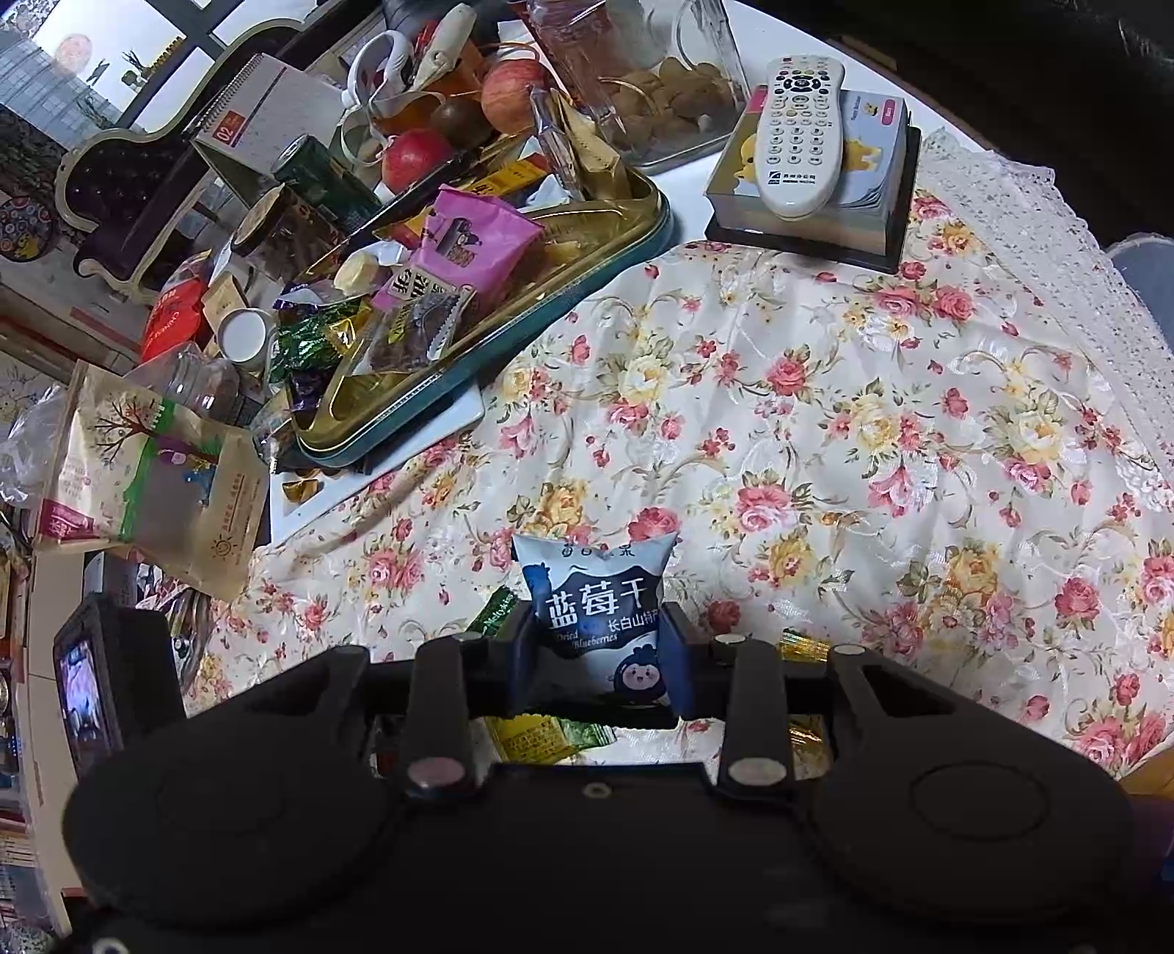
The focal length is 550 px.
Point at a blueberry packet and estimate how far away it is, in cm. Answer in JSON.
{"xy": [593, 601], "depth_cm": 13.4}
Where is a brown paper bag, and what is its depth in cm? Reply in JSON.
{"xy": [148, 475], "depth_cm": 34.8}
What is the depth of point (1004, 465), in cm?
21.3
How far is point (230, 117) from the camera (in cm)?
38.4
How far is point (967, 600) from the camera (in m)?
0.207
